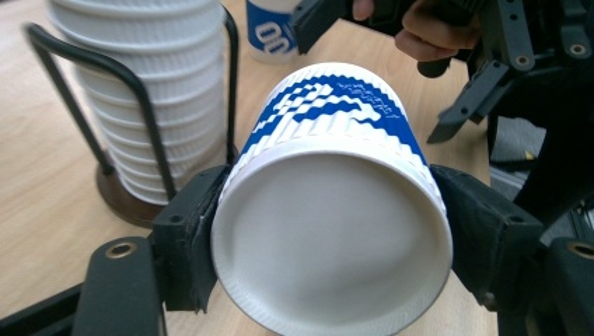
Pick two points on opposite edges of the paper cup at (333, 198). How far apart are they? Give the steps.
True size ≈ 4.7 cm
Endpoints: (220, 198), (440, 198)
Size in pixels = 440 - 220 = 220 px
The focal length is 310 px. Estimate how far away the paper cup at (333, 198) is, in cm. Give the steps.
Depth = focal length · true size / size in pixels = 310 · 4.7 / 220 = 6.6 cm
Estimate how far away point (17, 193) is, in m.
0.22
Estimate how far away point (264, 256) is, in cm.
7.6
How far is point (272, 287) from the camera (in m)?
0.08
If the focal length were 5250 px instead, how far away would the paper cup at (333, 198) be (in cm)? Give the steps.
Depth = focal length · true size / size in pixels = 5250 · 4.7 / 220 = 112.2 cm
